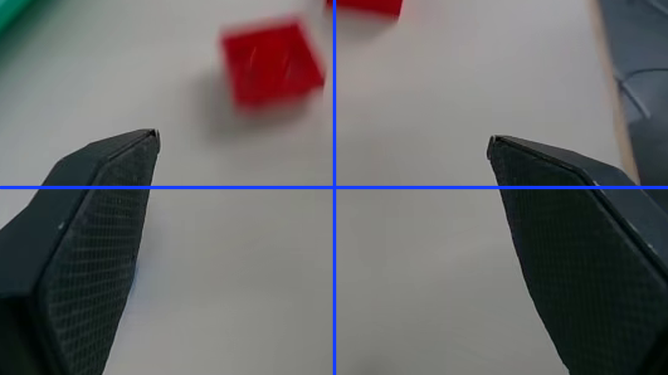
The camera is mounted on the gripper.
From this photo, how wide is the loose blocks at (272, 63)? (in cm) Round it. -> Roughly 3 cm.
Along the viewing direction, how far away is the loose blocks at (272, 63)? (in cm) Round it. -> Roughly 17 cm.
